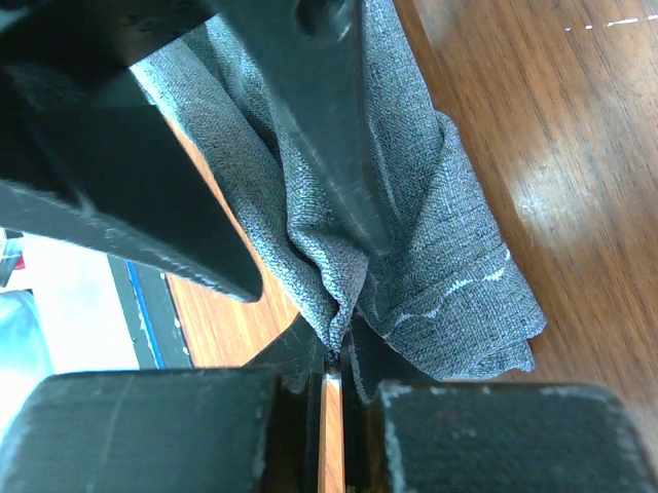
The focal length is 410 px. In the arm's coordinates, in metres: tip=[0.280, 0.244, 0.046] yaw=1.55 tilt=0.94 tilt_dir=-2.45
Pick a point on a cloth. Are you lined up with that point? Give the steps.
Cloth: at (448, 298)
Where the gripper would land if lowered vertically: (390, 280)
Error right in the image ≈ 0.041 m
Error up in the image ≈ 0.009 m (as if seen from straight overhead; perspective puts the point's pixel below the landing spot)
Image right, in the arm's axes = (cos(yaw), sin(yaw)) = (cos(1.55), sin(1.55)) = (0.021, 1.000)
Image up, in the arm's axes = (-sin(yaw), cos(yaw)) = (-1.000, 0.021)
Move = error right × image right + error up × image up = 0.041 × (0.021, 1.000) + 0.009 × (-1.000, 0.021) = (-0.008, 0.041) m
Goal = tip + move = (0.280, 0.244) + (-0.008, 0.041) = (0.272, 0.285) m
Length of the move = √((-0.008)² + 0.041²) = 0.042 m
Lined up (within 0.02 m)? 0.042 ≥ 0.02, so no
